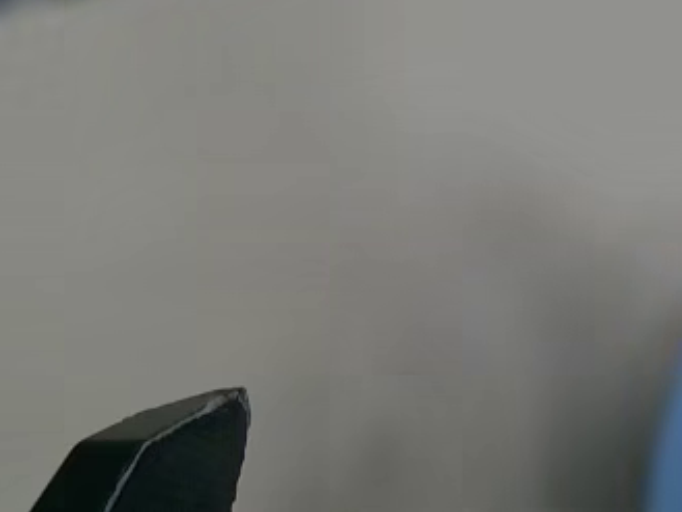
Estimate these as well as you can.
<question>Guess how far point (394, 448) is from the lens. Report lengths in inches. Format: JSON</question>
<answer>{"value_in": 6.7}</answer>
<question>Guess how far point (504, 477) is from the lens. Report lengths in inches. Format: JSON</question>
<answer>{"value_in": 6.5}</answer>
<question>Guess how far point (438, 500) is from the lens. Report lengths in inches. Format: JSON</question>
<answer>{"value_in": 6.3}</answer>
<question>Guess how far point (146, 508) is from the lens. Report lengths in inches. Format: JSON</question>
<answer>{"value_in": 2.9}</answer>
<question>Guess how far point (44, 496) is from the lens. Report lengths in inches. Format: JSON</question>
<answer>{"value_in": 2.8}</answer>
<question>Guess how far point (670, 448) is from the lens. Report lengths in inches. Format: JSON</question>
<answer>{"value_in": 6.1}</answer>
